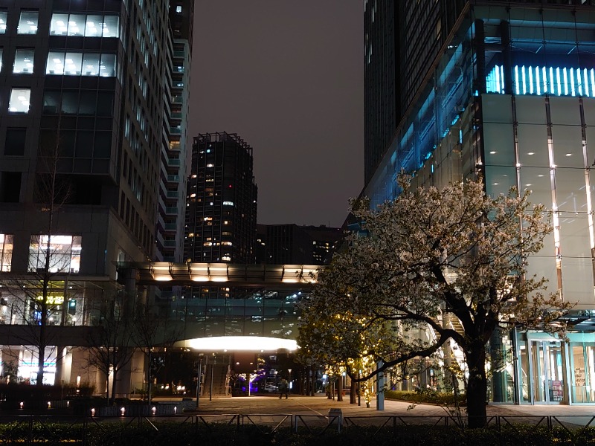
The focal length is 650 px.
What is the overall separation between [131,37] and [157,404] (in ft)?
155

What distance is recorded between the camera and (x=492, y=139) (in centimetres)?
3947

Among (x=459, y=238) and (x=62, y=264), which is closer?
(x=459, y=238)

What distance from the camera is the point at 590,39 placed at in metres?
42.4

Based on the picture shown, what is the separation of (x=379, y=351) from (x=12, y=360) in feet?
150

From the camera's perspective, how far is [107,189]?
6519cm

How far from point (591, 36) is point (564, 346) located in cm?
2018

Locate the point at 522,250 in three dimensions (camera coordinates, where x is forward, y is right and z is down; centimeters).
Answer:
(2109, 732, 91)

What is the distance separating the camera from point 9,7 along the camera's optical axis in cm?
6525

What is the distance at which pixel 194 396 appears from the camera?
223 ft

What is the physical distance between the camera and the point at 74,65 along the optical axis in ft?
210

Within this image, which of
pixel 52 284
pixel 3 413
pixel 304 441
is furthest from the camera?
pixel 52 284

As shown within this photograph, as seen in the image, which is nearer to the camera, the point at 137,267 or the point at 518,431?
the point at 518,431

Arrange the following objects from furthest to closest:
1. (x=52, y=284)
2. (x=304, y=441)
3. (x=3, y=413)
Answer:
(x=52, y=284)
(x=3, y=413)
(x=304, y=441)

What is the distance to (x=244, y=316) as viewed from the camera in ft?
195

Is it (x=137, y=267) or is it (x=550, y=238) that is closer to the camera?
(x=550, y=238)

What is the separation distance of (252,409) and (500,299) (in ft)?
85.7

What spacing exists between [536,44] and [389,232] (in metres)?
27.4

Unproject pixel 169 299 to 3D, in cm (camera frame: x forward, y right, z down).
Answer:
(6041, -1189, 718)

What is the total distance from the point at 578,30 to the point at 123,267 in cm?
4419

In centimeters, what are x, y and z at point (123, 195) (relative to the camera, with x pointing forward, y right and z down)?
(6875, -1850, -296)

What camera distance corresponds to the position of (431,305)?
20094mm

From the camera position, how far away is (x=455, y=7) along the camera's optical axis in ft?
247
